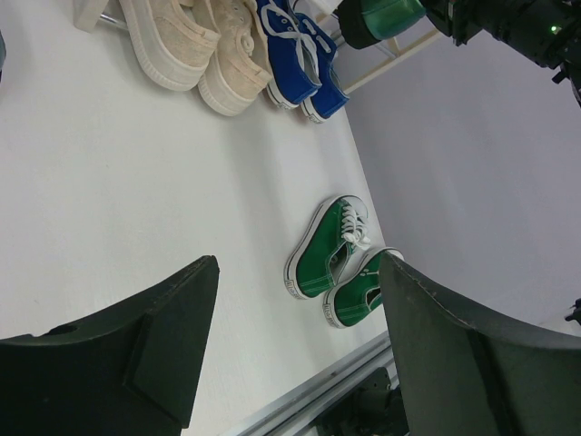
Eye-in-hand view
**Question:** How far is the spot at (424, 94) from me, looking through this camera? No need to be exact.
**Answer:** Measured from the camera, the spot at (424, 94) is 77 cm away.

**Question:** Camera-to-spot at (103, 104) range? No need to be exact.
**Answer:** The spot at (103, 104) is at a depth of 40 cm.

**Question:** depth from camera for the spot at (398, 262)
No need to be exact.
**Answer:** The distance from the camera to the spot at (398, 262) is 13 cm.

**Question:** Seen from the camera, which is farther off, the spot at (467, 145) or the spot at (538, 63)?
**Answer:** When the spot at (467, 145) and the spot at (538, 63) are compared by camera distance, the farther is the spot at (467, 145).

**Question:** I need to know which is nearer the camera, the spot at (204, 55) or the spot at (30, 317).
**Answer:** Comparing the spot at (204, 55) and the spot at (30, 317), the smaller distance from the camera belongs to the spot at (30, 317).

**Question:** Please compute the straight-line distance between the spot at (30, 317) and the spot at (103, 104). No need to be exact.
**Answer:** The direct distance between the spot at (30, 317) and the spot at (103, 104) works out to 24 cm.

